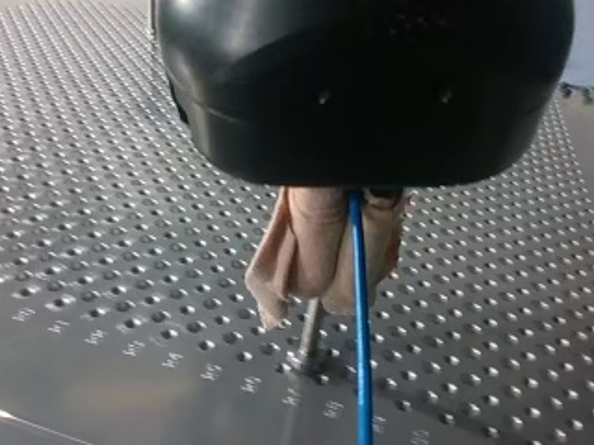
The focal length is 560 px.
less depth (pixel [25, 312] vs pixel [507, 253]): pixel [25, 312]
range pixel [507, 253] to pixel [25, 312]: 11.8 in
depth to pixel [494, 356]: 11.7 in
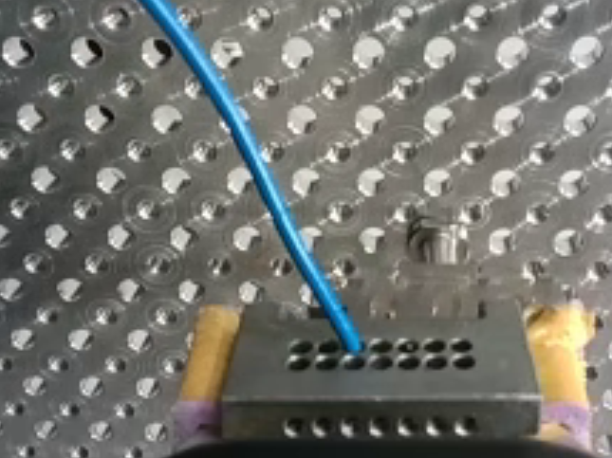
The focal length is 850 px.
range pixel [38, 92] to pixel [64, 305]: 3.2 in
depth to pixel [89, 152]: 11.3 in
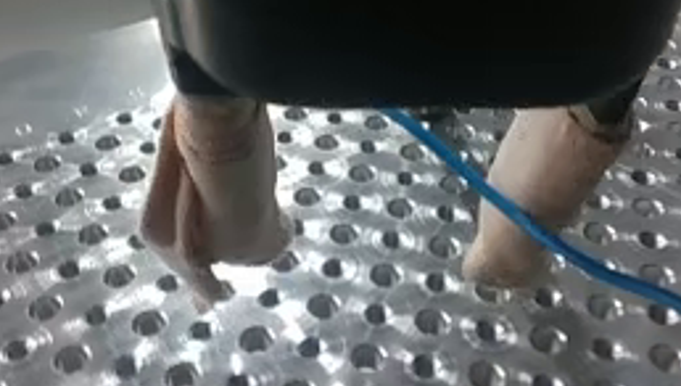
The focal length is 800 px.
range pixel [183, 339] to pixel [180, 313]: 0.4 in
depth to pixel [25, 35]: 68.0 in
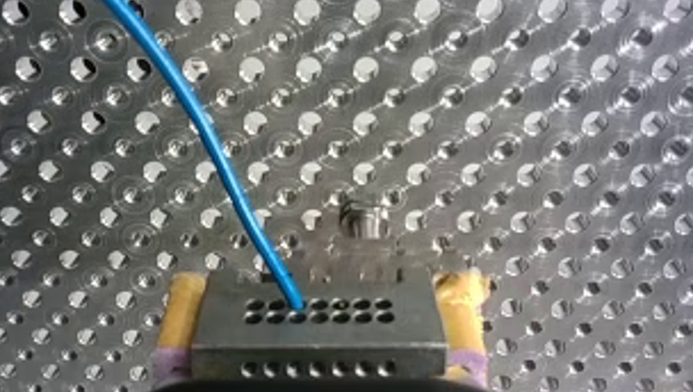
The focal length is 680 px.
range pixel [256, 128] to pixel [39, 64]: 3.4 in
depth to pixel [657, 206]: 11.3 in
